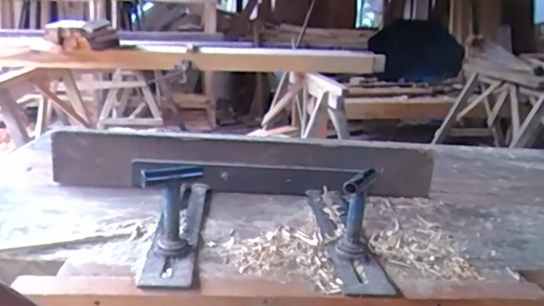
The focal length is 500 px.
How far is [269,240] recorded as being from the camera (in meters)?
0.71

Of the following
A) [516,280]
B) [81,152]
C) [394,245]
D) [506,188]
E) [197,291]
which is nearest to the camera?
[197,291]

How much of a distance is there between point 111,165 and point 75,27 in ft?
6.40

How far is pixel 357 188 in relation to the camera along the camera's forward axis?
0.61 meters

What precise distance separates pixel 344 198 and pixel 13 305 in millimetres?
618

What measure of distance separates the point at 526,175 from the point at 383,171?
15.68 inches

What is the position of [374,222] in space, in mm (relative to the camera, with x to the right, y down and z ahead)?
(165, 112, 805)

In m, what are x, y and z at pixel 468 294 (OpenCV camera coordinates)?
(0.240, 0.173, 0.608)

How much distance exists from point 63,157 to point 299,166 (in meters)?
0.41

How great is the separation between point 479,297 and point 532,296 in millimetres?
67

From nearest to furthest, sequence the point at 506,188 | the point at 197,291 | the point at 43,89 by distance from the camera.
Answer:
the point at 197,291 < the point at 506,188 < the point at 43,89

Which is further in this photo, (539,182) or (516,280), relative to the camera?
(539,182)

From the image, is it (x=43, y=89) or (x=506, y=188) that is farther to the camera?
(x=43, y=89)

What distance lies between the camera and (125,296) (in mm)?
571

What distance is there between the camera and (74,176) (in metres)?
0.88

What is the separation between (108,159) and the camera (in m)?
0.88

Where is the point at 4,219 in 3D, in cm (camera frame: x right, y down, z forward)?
(-38.5, 9.6, 72.2)

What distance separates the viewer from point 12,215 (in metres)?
0.74

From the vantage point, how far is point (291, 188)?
89.0 cm

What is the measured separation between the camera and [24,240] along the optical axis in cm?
68.3

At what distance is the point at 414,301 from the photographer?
0.59 meters

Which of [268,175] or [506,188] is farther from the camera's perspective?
[506,188]

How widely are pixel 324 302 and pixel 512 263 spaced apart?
292 mm
